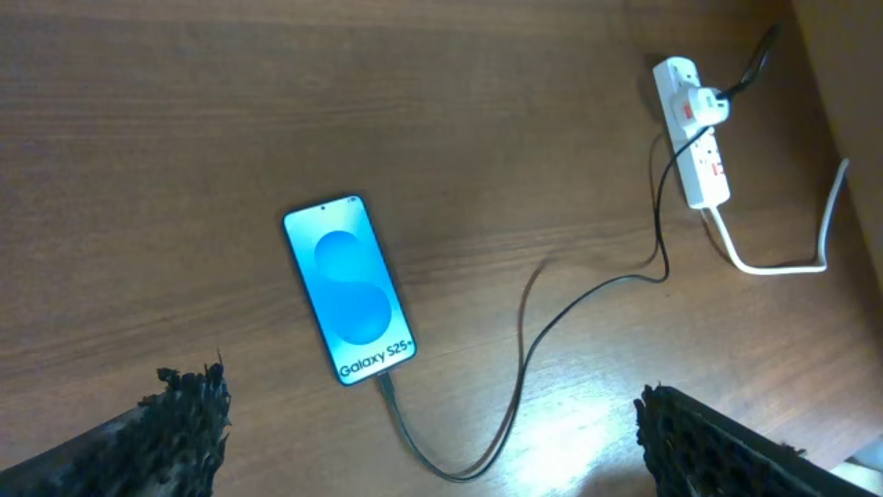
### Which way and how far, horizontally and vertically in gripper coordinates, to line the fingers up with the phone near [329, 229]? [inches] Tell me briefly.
Move 3.9 inches left and 3.4 inches down.

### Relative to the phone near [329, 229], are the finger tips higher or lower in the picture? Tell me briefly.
The finger tips are lower in the picture.

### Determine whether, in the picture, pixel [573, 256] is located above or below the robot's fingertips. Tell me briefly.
Pixel [573, 256] appears above the robot's fingertips in the picture.

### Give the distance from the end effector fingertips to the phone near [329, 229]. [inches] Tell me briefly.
12.7 inches in a straight line.

